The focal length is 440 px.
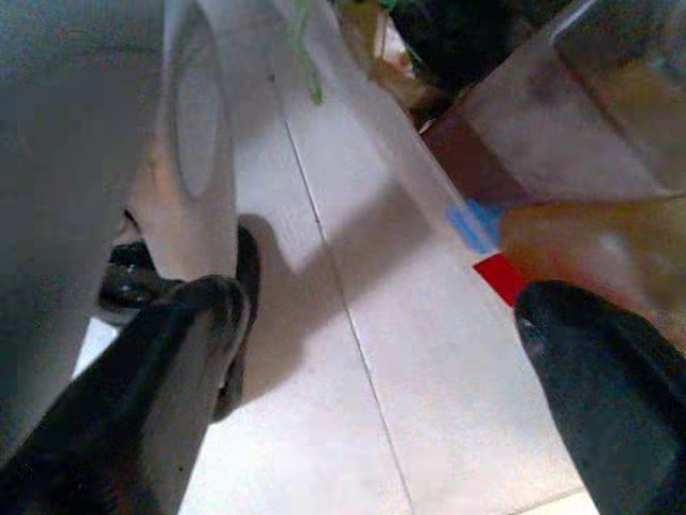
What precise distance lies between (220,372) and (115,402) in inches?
1.40

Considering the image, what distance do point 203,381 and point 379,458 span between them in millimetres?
518

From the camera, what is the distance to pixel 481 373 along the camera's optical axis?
0.537 m

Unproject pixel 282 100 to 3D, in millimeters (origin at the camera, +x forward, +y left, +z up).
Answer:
(512, 73, 179)

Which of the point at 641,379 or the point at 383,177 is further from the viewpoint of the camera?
the point at 383,177

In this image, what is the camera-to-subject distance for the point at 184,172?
7.30 inches

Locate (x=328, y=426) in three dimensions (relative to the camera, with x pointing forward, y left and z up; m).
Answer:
(0.532, 0.019, -0.213)

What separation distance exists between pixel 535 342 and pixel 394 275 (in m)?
0.442

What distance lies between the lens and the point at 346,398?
53.3 cm

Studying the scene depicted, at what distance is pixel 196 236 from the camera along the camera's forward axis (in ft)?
0.687

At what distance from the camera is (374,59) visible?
0.198 m

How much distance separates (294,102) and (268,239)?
0.543 feet

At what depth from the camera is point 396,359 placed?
535 millimetres

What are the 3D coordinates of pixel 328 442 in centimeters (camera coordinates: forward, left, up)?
(53.3, 1.9, -23.3)

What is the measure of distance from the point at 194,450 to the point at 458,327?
489 mm

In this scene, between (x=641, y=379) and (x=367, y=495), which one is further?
(x=367, y=495)

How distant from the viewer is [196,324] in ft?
0.248

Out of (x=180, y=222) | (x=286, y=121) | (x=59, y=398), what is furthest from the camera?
(x=286, y=121)

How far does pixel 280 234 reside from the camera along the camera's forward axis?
0.527 metres

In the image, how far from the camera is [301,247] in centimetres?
52.9

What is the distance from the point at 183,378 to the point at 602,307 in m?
0.075

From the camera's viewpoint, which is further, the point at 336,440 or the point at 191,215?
the point at 336,440

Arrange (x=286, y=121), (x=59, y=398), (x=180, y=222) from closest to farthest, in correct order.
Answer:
(x=59, y=398), (x=180, y=222), (x=286, y=121)
